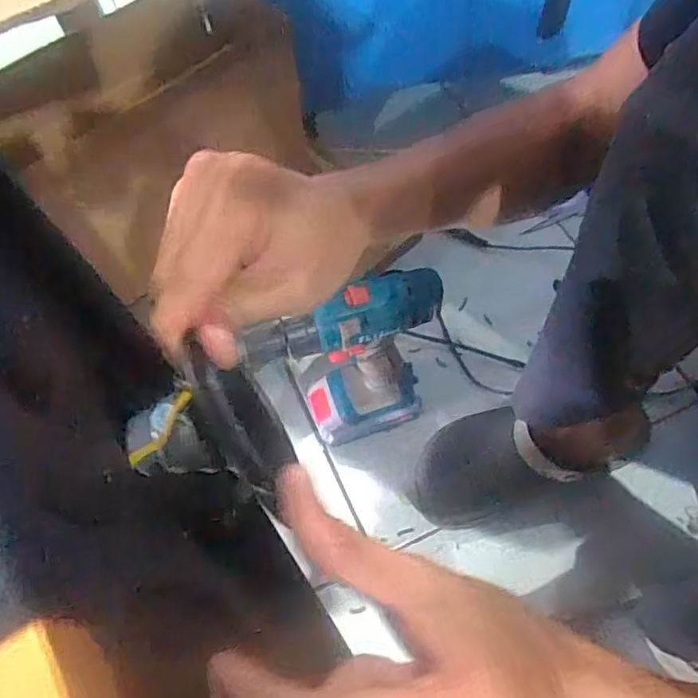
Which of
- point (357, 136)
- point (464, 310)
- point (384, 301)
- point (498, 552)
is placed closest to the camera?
point (384, 301)

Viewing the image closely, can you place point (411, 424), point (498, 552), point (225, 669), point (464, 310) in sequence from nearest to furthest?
point (225, 669), point (498, 552), point (411, 424), point (464, 310)

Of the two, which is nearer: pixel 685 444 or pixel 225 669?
pixel 225 669

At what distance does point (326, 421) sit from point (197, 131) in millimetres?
315

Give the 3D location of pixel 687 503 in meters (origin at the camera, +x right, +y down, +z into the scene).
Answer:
(0.330, 0.151, 0.592)

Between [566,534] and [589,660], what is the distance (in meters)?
0.393

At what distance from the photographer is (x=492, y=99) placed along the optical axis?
2.596ft

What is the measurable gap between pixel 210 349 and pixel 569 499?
1.595 feet

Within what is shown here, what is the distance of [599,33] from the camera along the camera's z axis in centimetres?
71.8

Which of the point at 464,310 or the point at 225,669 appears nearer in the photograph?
the point at 225,669

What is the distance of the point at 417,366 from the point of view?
0.693 metres

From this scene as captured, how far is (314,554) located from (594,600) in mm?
479

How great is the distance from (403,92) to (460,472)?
47.7cm

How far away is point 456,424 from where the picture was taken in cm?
64.6

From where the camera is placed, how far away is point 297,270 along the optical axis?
248mm

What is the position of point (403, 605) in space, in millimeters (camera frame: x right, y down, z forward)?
(17, 79, 186)

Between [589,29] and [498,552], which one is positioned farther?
[589,29]

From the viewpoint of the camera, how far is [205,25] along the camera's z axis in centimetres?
64.2

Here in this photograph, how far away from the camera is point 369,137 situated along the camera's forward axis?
0.811 meters

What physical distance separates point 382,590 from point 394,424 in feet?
1.531

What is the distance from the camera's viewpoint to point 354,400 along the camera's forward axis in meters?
0.616

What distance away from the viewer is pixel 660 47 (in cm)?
35.0

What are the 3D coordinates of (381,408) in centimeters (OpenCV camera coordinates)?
(3.3, 6.1, 62.3)
